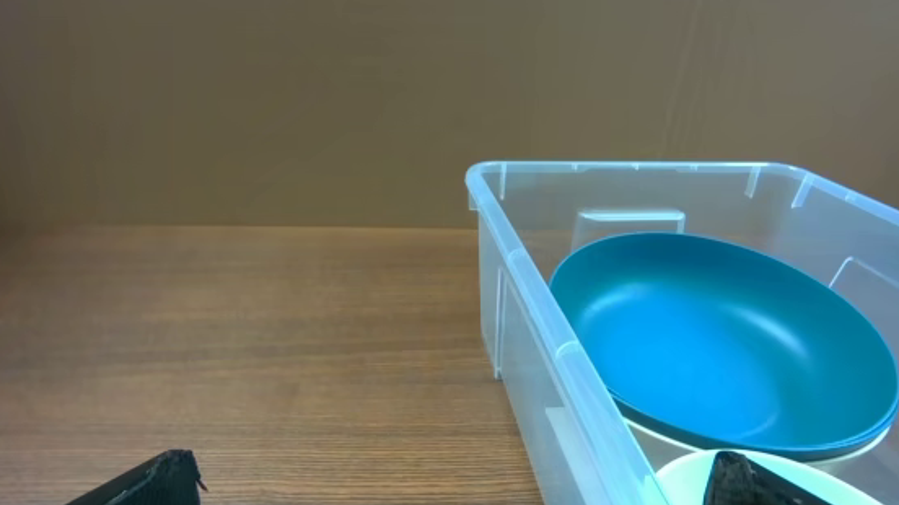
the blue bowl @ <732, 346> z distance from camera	38 centimetres
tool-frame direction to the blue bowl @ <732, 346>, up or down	down
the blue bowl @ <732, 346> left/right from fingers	20 centimetres to the right
